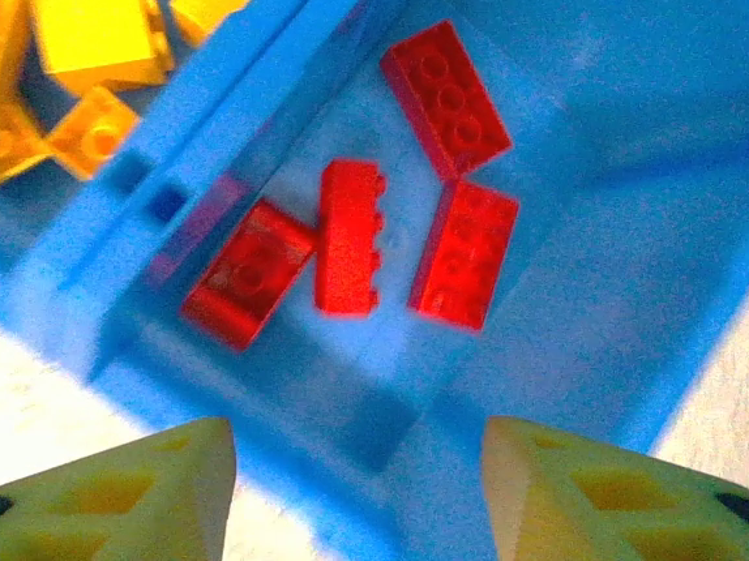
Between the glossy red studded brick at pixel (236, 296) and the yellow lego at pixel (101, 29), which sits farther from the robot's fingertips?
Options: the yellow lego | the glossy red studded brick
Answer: the yellow lego
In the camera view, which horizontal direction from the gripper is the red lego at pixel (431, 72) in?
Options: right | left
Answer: right
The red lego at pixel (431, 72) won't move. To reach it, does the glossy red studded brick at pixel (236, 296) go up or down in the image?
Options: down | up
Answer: up
